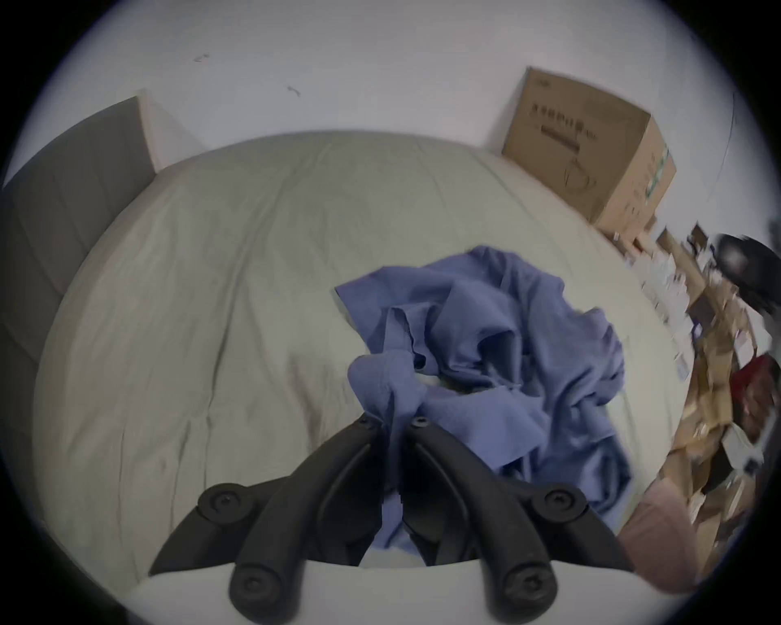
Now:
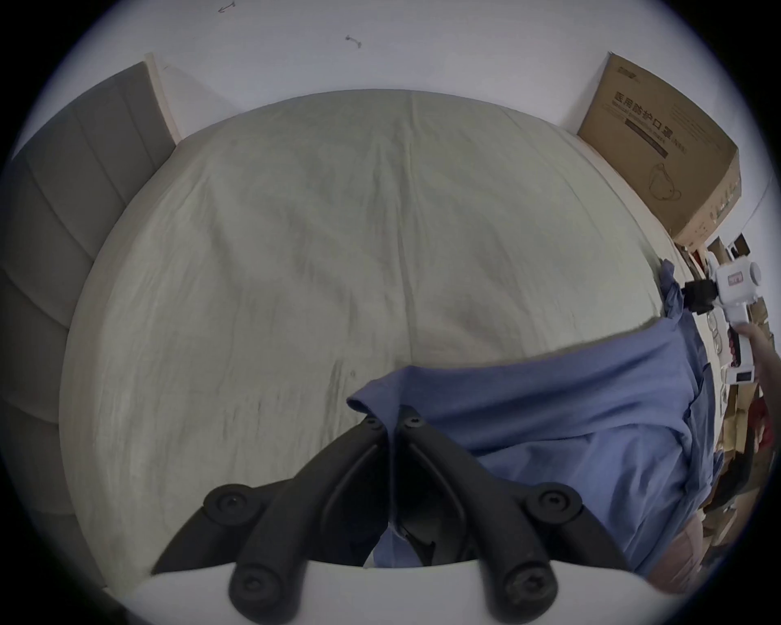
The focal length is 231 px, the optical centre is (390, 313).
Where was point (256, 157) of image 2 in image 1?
[211, 185]
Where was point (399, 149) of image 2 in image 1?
[298, 175]
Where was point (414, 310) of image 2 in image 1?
[259, 250]
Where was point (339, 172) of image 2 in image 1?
[253, 192]
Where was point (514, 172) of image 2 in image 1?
[381, 180]
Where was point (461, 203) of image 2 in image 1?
[318, 201]
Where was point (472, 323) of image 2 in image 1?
[289, 254]
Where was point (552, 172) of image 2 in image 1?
[427, 177]
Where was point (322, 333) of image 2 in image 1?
[212, 263]
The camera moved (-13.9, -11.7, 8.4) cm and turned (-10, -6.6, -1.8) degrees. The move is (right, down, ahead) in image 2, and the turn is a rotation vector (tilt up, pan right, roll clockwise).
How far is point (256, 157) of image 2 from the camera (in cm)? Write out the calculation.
Same point in image 1: (211, 185)
Lens distortion: too large to triangulate
Depth by eye: about 24.9 cm
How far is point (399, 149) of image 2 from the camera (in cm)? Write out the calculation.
Same point in image 1: (298, 175)
Lens distortion: too large to triangulate
Depth by eye: about 25.4 cm
